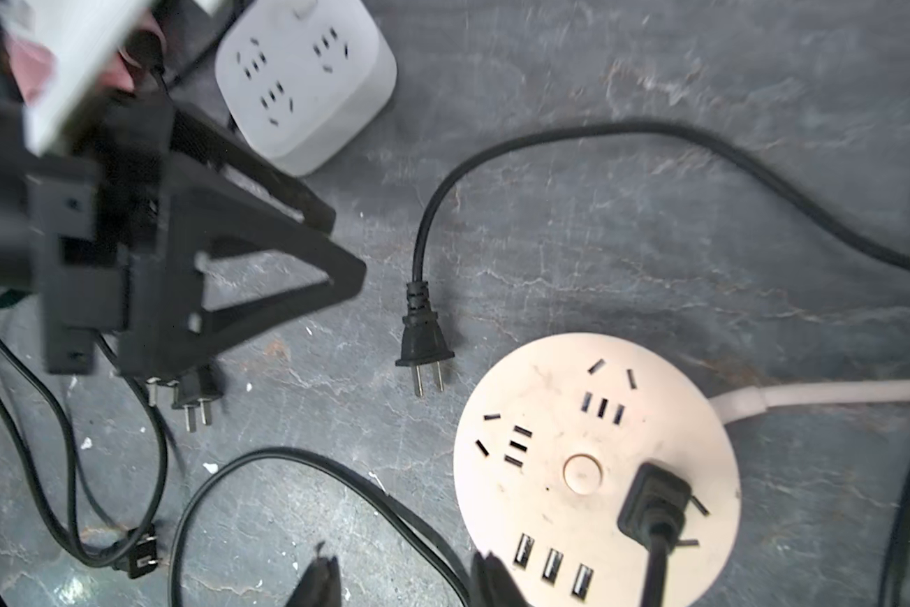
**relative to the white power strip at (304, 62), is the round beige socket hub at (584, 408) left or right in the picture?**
right

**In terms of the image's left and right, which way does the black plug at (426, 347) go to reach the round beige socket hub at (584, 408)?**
right

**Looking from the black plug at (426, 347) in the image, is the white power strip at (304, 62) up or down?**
up

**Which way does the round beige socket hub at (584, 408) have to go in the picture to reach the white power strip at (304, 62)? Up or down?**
up

